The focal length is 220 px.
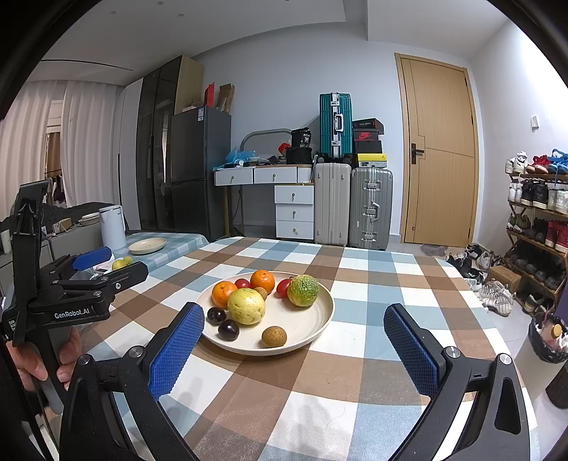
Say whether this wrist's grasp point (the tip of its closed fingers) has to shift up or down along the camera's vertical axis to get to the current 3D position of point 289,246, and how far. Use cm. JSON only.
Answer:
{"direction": "up", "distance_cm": 3.4}

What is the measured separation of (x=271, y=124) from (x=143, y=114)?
188.6 centimetres

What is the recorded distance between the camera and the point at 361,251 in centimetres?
57.4

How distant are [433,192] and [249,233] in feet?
7.043

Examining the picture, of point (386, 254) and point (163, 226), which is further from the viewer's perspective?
point (163, 226)

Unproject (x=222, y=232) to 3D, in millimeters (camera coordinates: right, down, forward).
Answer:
(-810, -152, 2383)

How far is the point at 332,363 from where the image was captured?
21.7cm

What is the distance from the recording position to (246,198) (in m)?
2.485

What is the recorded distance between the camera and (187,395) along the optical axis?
0.161m

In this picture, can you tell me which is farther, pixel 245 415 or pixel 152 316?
pixel 152 316

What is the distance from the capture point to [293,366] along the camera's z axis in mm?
214

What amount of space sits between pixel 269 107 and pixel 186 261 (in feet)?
7.614

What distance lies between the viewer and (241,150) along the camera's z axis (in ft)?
7.534

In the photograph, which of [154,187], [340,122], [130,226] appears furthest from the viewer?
[130,226]

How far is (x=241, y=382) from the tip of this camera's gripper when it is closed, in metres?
0.133

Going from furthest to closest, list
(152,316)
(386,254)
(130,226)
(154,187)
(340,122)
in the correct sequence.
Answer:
(130,226), (154,187), (340,122), (386,254), (152,316)

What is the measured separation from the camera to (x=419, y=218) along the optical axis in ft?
7.023

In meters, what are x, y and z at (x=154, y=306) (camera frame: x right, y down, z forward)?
(-0.239, 0.105, 0.307)

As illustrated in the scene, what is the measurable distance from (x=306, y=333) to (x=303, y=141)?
5.989 ft

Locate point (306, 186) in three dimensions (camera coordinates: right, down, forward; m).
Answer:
(0.114, -0.511, 1.836)

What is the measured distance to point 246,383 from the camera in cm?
18.8

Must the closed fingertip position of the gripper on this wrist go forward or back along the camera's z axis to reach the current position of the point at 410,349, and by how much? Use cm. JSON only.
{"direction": "back", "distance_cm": 5.2}

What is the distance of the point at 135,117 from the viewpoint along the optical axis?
2095mm

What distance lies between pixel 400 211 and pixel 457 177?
2.779 ft

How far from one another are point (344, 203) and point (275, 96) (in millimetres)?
1549

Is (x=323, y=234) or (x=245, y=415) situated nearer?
(x=245, y=415)

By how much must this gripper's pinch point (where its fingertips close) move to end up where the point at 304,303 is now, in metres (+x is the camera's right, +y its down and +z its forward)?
(0.014, 0.047, 0.176)
